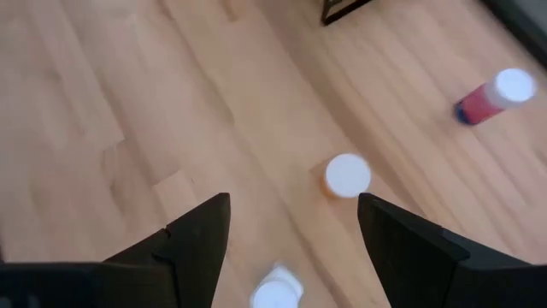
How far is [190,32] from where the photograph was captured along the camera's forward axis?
16.09 inches

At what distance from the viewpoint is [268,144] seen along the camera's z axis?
0.364 metres

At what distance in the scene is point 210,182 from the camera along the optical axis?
35.6 cm

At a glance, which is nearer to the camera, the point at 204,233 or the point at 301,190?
the point at 204,233

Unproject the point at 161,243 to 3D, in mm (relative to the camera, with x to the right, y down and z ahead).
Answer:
(-26, 21, 66)

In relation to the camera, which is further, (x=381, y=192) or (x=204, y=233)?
(x=381, y=192)

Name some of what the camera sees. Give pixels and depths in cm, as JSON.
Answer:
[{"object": "white bottle", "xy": [275, 293], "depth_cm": 24.5}, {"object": "orange bottle", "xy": [346, 174], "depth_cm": 28.4}]

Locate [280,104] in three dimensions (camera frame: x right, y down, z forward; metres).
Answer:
(0.013, -0.067, 0.376)

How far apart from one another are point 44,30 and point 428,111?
22.48 inches

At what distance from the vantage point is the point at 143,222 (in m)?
0.349

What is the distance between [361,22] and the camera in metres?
0.399

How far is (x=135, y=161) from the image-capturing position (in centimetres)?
36.7

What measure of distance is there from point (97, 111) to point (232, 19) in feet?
0.769

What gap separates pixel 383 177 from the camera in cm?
34.8

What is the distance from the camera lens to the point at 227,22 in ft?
1.343

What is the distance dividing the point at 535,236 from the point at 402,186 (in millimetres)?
159

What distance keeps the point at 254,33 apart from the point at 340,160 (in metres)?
0.235

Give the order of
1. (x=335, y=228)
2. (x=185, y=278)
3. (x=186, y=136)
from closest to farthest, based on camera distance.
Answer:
(x=185, y=278) → (x=335, y=228) → (x=186, y=136)
